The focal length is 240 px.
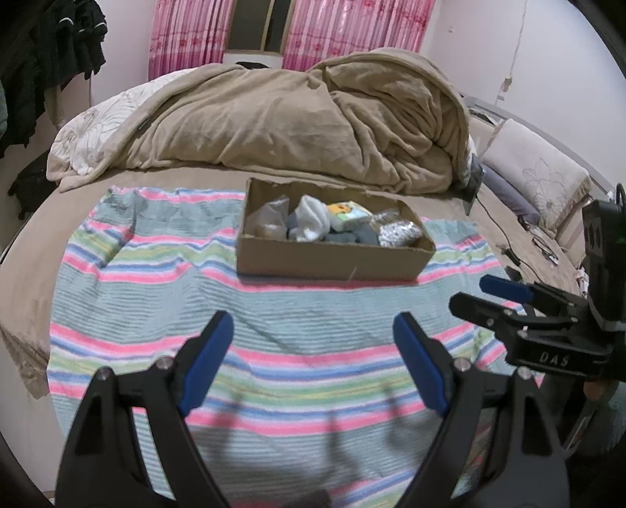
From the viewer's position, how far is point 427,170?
60.0 centimetres

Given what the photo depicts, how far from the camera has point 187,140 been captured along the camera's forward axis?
44.2 centimetres

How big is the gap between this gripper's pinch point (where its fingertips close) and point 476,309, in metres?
0.114

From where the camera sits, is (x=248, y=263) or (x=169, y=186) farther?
(x=169, y=186)

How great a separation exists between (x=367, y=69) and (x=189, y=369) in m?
0.669

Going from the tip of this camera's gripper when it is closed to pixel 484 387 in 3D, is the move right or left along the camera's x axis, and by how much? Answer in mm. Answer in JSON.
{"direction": "right", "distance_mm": 60}

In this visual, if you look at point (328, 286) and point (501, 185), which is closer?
point (328, 286)

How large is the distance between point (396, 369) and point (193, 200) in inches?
15.15

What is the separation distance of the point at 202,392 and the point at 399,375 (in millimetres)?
250

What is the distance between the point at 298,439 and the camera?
0.570 ft

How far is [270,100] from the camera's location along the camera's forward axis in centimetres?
48.5

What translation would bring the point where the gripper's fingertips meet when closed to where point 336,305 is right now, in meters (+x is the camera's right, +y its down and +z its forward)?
(0.030, 0.028, 0.145)

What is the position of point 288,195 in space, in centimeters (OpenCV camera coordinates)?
(-3.3, -8.3, 34.3)

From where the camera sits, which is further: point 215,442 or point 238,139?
point 238,139

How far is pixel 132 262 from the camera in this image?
0.259 metres

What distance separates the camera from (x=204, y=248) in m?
0.305

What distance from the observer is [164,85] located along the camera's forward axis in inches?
17.20

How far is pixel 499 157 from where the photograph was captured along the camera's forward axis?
1.069m

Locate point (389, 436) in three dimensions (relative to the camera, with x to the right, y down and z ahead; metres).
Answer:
(0.089, 0.207, 0.199)

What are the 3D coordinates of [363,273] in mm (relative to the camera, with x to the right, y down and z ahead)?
(68, 28, 307)

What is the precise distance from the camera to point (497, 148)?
1085mm

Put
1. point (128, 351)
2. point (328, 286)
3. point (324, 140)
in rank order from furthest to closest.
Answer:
point (324, 140) → point (328, 286) → point (128, 351)

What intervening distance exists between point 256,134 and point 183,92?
0.941ft

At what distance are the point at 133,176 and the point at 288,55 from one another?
259.7cm

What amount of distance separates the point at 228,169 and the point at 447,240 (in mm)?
518

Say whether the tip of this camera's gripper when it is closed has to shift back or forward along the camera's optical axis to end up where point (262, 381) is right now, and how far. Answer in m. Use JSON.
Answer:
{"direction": "forward", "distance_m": 0.077}

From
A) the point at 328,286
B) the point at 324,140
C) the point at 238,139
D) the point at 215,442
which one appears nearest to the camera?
the point at 215,442
